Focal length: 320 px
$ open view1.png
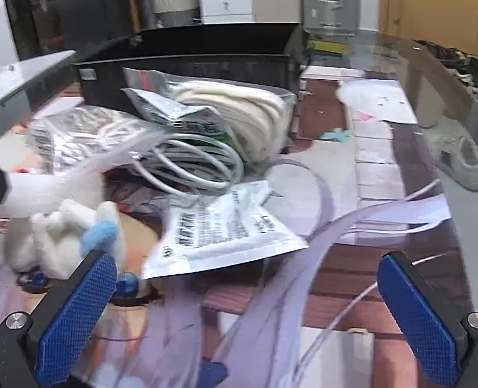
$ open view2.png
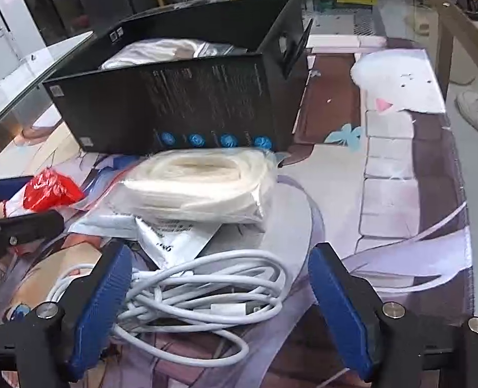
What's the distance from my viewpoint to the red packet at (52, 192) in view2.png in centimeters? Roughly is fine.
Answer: 18
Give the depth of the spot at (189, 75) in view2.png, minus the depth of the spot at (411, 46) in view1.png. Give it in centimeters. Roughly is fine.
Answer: -34
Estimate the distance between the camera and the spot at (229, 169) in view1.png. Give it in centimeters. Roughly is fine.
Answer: 19
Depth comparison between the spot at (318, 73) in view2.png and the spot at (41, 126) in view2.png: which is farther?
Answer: spot at (41, 126) in view2.png
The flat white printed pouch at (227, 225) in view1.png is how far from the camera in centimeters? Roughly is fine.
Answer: 15
